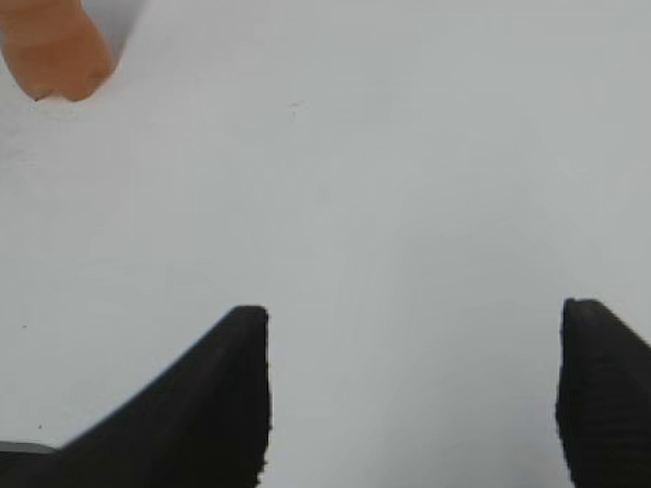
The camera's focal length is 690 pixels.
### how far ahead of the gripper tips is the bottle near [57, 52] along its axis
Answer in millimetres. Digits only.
325

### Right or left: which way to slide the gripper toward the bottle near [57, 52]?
left

